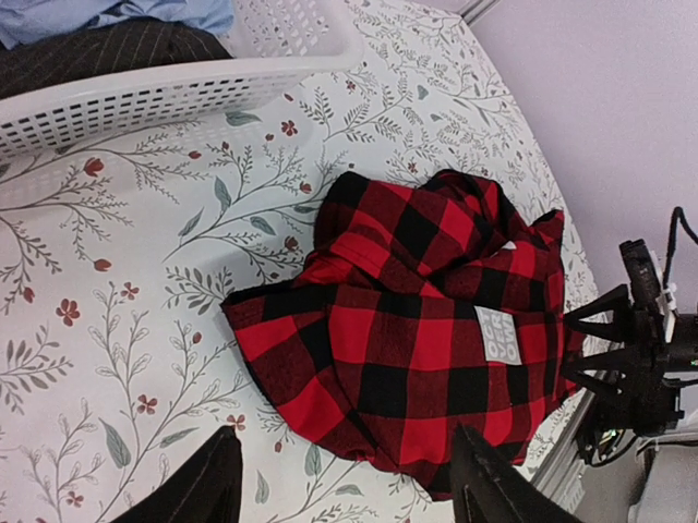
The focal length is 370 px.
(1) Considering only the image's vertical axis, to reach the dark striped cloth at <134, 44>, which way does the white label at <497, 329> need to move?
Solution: Up
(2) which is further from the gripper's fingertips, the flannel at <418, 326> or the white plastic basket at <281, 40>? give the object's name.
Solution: The white plastic basket
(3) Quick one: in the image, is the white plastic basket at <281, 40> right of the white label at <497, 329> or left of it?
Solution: Left
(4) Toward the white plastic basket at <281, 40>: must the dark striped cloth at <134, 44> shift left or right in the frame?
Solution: Right
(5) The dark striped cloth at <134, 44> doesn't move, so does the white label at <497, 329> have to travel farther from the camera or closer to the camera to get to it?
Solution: Closer
